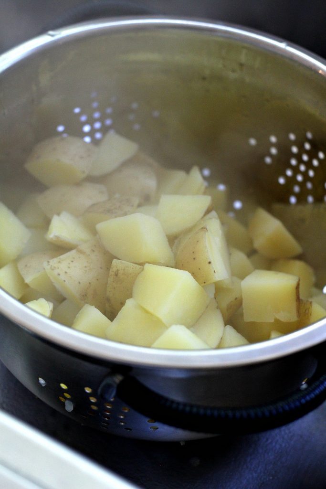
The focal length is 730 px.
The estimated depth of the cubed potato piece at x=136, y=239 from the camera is 41.4 cm.
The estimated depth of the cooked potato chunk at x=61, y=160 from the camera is 46.2 cm.
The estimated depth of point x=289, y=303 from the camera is 40.4 cm.
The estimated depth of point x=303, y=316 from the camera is 40.5 cm.
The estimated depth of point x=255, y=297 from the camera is 40.7 cm.
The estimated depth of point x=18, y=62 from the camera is 42.6 cm.
